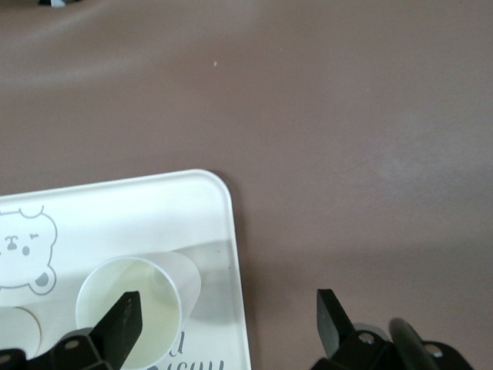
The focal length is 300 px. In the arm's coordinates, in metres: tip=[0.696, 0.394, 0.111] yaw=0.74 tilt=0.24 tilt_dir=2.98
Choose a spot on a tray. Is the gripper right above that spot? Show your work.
Tray: at (69, 229)
Going straight down, the gripper lands at: (254, 259)
Offset right in the picture ~ -0.187 m
Offset up in the picture ~ 0.028 m
Picture right, in the arm's axes = (cos(yaw), sin(yaw)) = (cos(0.74), sin(0.74)) = (0.738, 0.674)
Picture up, in the arm's axes = (-sin(yaw), cos(yaw)) = (-0.674, 0.738)
Move = offset right * picture right + offset up * picture up = -0.187 * (0.738, 0.674) + 0.028 * (-0.674, 0.738) = (-0.157, -0.105) m
Goal = tip + move = (0.696, 0.394) + (-0.157, -0.105) = (0.539, 0.289) m
Length of the move = sqrt((-0.157)**2 + (-0.105)**2) = 0.189 m
Lined up (within 0.02 m)? 0.189 >= 0.02, so no
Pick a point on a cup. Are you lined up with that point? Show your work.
Cup: at (144, 271)
Going straight down, the gripper lands at: (254, 259)
Offset right in the picture ~ -0.105 m
Offset up in the picture ~ -0.013 m
Picture right, in the arm's axes = (cos(yaw), sin(yaw)) = (cos(0.74), sin(0.74)) = (0.738, 0.674)
Picture up, in the arm's axes = (-sin(yaw), cos(yaw)) = (-0.674, 0.738)
Move = offset right * picture right + offset up * picture up = -0.105 * (0.738, 0.674) + (-0.013) * (-0.674, 0.738) = (-0.069, -0.080) m
Goal = tip + move = (0.696, 0.394) + (-0.069, -0.080) = (0.627, 0.314) m
Length of the move = sqrt((-0.069)**2 + (-0.080)**2) = 0.106 m
Lined up (within 0.02 m)? 0.106 >= 0.02, so no
